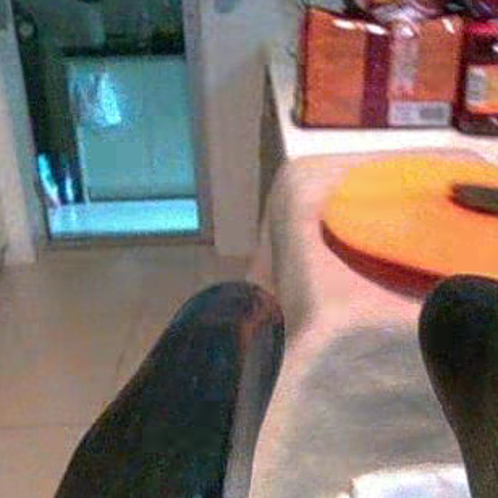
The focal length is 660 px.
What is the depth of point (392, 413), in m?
0.291
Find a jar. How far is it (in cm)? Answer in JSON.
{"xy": [493, 44], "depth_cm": 62.7}
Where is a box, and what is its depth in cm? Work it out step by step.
Location: (371, 75)
Endpoints: (301, 67), (460, 76)
Apparent size = sqrt((460 - 301)^2 + (76 - 67)^2) = 159 px
Physical size: about 16.1 cm
Depth = focal length * physical size / apparent size = 660 * 16.1 / 159 = 66.8 cm
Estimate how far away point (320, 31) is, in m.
0.658
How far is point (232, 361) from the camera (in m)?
0.072
